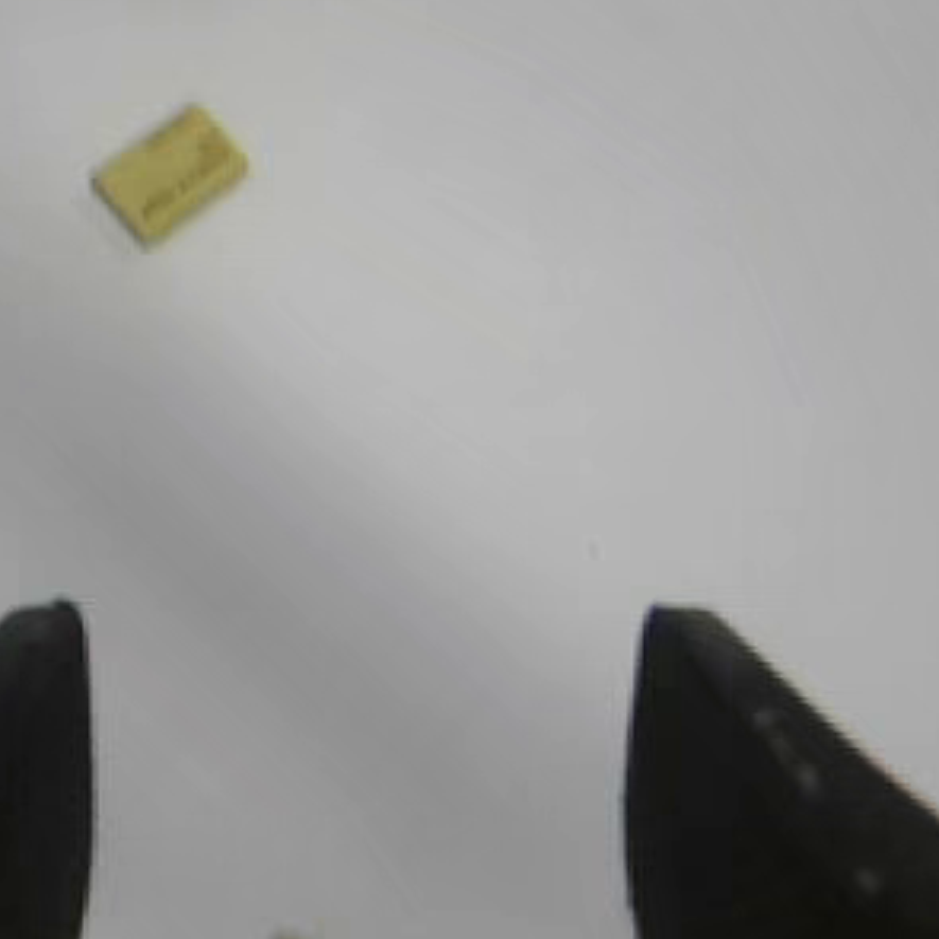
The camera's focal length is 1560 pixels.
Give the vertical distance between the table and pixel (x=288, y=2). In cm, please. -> 0.0 cm
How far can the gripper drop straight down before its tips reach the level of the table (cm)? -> 23.3 cm
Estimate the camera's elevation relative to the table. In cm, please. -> 35.4 cm
